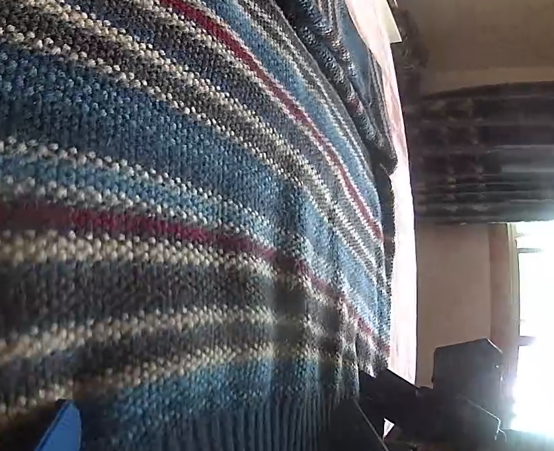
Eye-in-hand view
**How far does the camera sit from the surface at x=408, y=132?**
2.71 m

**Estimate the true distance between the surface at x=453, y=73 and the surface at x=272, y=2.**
2.95 m

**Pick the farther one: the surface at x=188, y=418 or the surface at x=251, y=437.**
the surface at x=251, y=437

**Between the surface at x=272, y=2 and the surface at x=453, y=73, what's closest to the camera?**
the surface at x=272, y=2

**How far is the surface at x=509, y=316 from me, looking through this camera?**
2.22 m

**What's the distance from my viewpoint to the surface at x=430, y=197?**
2.52 m

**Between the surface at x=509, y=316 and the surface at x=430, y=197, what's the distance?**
0.90 m

